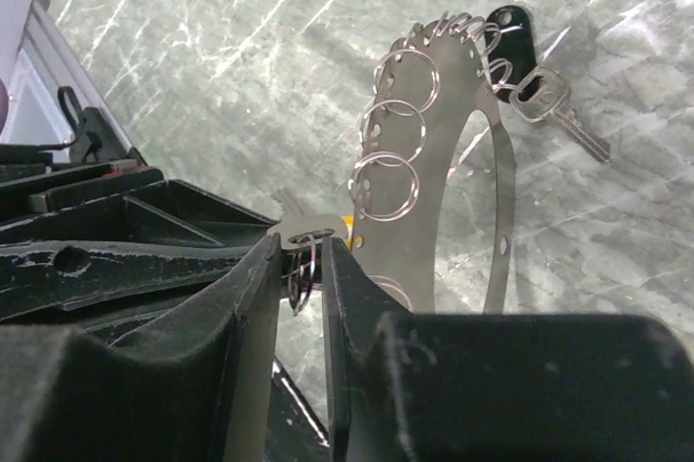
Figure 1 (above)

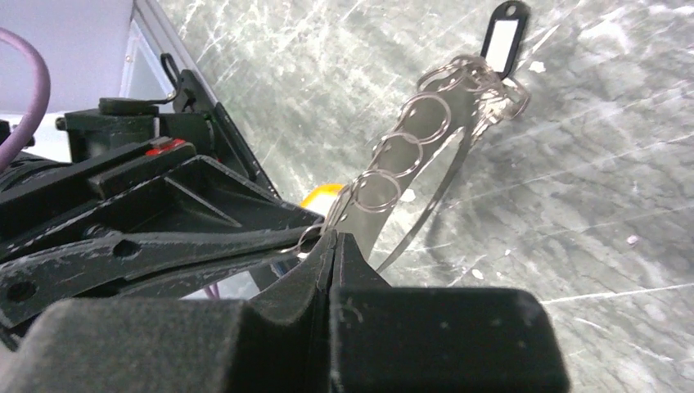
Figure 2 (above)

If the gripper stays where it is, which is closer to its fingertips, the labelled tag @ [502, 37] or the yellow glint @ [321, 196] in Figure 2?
the yellow glint

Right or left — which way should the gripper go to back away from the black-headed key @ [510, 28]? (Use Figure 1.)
left

